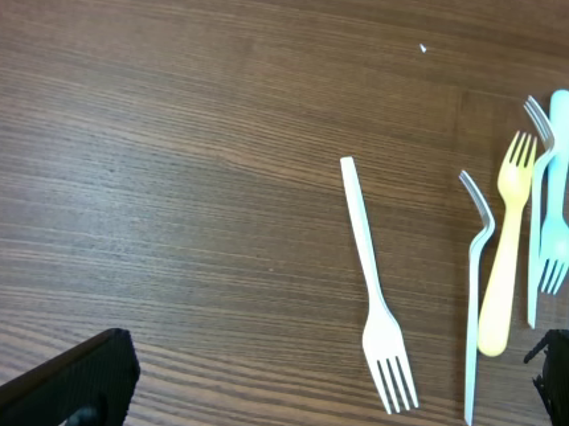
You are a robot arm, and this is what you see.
- If the beige fork near 519,162 tows the white fork near 384,347 behind it, which way is the pair heading in the image, left or right? Answer in JSON.
- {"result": "right"}
- Turning the photo upside down by flipping it top to bottom, on which side would the white fork near 384,347 appear, right or left? Answer in JSON.
- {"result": "right"}
